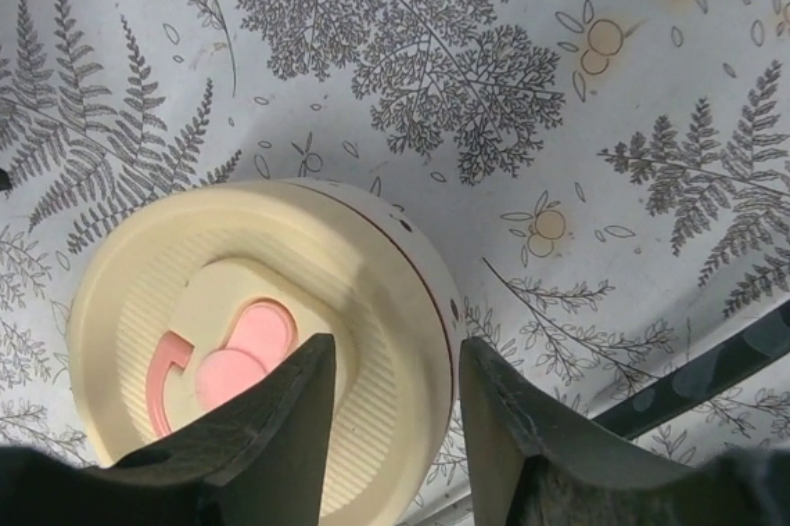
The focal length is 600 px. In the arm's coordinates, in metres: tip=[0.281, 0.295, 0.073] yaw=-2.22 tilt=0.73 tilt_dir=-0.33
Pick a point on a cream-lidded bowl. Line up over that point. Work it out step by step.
Cream-lidded bowl: at (297, 247)
Spot straight below the gripper: (400, 342)
Error right in the picture ~ -0.028 m
Error up in the picture ~ 0.024 m
Picture right, in the arm's axes = (cos(yaw), sin(yaw)) = (cos(-2.22), sin(-2.22)) = (-0.605, -0.797)
Picture up, in the arm's axes = (-sin(yaw), cos(yaw)) = (0.797, -0.605)
Move = error right * picture right + error up * picture up = -0.028 * (-0.605, -0.797) + 0.024 * (0.797, -0.605) = (0.036, 0.008) m
New position = tip + move = (0.281, 0.295) + (0.036, 0.008) = (0.317, 0.303) m
Length of the move = sqrt(0.036**2 + 0.008**2) = 0.037 m
Lined up before moving (within 0.02 m)? 0.037 >= 0.02, so no
